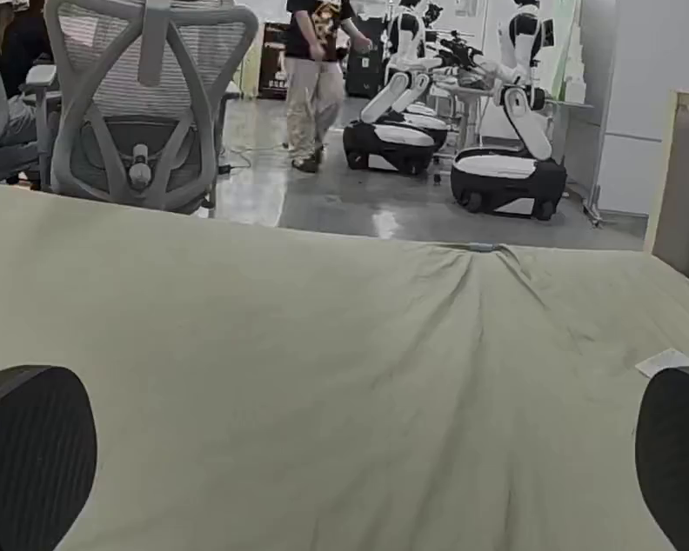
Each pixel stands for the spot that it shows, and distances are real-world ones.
**Question:** Measure point 351,434 to point 556,520, straight line.
**Answer:** About 210 mm

**Question:** What's the distance to point 486,168 from the camera position?
**Answer:** About 2802 mm

**Question:** Can you measure point 486,168 to point 433,334?
**Answer:** About 2346 mm

**Question:** Estimate the real-world distance between point 624,371 and point 463,218.
**Answer:** About 2279 mm

**Question:** how much further back is point 624,371 compared to point 556,520
**Answer:** About 205 mm

**Question:** Where along the depth axis is point 463,218, counting from the camera?
**Answer:** About 2799 mm

